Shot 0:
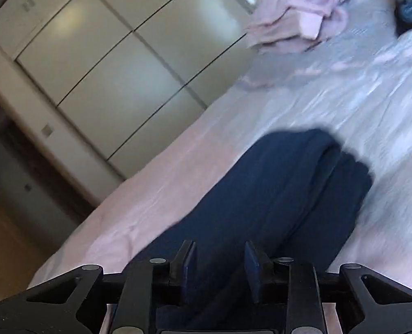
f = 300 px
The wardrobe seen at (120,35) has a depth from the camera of 6.5 feet.
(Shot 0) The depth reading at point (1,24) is 6.2 feet.
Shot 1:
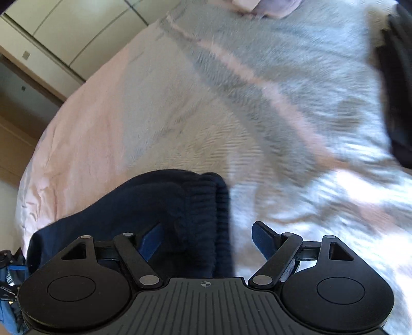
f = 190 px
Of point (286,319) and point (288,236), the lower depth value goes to point (286,319).
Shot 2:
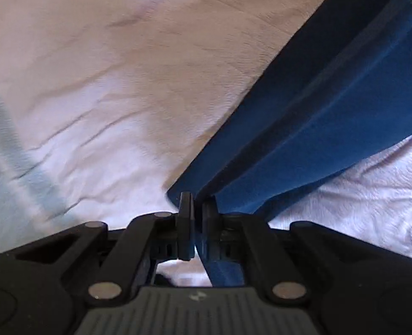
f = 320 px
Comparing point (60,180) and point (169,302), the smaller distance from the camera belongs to point (169,302).
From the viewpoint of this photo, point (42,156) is 1.7 feet away.
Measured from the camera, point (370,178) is 0.9 feet away.
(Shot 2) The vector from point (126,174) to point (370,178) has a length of 1.0 feet.
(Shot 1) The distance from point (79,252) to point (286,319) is 0.3 feet.
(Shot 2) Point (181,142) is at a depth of 1.3 feet.
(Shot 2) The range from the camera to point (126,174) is 1.4 feet.
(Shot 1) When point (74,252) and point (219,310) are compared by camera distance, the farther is point (74,252).
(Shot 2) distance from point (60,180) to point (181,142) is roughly 0.8 feet
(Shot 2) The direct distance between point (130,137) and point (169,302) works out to 1.2 feet.
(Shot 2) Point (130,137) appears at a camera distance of 1.4 feet.
